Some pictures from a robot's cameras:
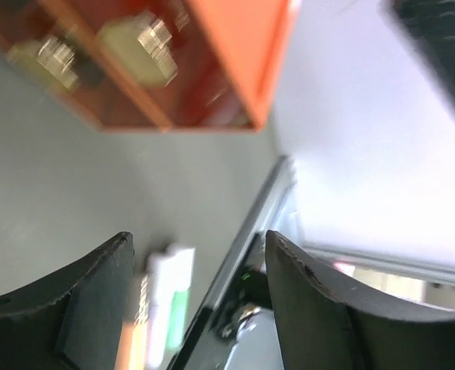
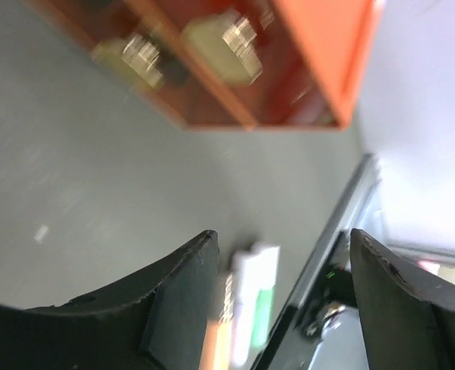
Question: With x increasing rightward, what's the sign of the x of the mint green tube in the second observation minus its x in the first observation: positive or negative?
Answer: positive

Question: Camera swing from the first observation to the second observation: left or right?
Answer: left

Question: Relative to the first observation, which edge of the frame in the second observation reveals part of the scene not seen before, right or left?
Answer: left

